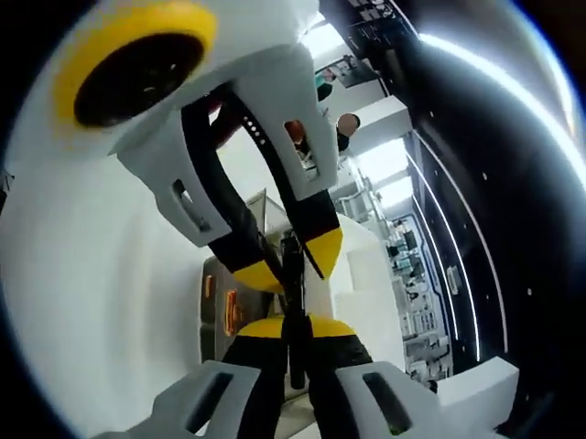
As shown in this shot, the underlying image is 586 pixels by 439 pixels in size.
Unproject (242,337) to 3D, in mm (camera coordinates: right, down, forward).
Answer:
(-24, 50, 74)

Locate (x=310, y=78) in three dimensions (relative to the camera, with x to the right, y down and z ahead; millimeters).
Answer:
(5, -53, 54)

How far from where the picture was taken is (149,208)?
245 mm

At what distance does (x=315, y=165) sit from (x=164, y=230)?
0.940ft

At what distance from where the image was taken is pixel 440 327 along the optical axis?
3.361 metres

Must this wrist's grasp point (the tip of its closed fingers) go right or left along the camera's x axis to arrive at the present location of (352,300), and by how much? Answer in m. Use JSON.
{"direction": "right", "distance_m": 0.045}

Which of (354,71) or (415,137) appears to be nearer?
(354,71)

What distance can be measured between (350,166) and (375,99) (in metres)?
2.345

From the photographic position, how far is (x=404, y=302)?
1.966 m

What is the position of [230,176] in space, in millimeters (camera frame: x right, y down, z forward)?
(-164, -126, 450)

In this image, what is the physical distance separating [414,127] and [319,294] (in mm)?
4703

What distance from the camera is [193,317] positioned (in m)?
0.244

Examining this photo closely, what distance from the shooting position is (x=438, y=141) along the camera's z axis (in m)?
2.607

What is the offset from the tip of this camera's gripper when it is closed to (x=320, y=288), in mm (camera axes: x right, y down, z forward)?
(9, -3, 28)

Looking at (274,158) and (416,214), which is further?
(416,214)

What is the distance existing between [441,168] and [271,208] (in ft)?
13.869

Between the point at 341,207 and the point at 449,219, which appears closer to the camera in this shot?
the point at 341,207

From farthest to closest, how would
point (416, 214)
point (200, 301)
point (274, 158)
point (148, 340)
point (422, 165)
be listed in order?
point (416, 214) > point (422, 165) > point (200, 301) > point (148, 340) > point (274, 158)

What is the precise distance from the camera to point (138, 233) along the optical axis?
21.6cm

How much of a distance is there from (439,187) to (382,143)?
167.5 centimetres

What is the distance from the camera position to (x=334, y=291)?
16.0cm

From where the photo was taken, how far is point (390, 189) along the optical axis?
4956 millimetres

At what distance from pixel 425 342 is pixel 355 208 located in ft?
8.631

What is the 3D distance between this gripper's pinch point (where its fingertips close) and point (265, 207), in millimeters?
90

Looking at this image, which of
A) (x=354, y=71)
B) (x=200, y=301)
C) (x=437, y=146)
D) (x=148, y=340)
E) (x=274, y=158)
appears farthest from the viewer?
(x=437, y=146)

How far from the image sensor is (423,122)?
9.093 ft

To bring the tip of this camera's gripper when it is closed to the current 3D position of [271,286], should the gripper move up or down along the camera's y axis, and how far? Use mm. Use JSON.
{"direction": "up", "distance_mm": 21}
